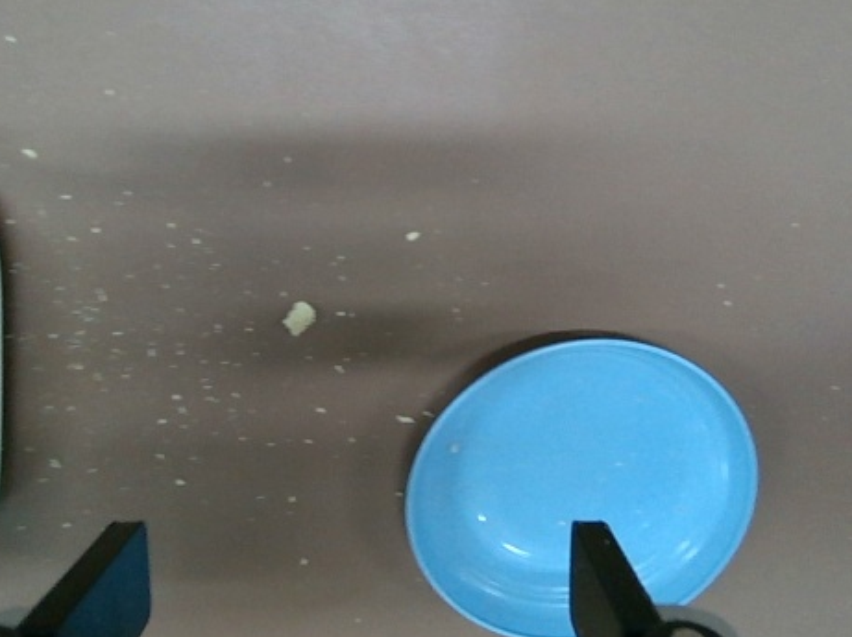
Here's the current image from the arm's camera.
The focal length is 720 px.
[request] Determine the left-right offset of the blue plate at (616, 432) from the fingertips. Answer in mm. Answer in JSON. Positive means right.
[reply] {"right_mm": 129}
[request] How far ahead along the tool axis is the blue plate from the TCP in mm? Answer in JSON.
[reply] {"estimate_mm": 241}
